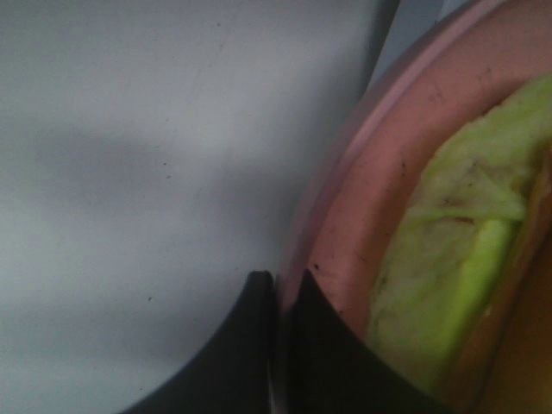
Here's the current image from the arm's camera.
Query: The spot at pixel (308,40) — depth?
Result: Approximately 7.9 inches.
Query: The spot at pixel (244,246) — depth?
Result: Approximately 8.5 inches.
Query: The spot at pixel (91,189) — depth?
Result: Approximately 7.1 inches.
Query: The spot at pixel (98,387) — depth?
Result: Approximately 8.0 inches.
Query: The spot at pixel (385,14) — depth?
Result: Approximately 8.4 inches.
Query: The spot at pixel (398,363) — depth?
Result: Approximately 5.0 inches.
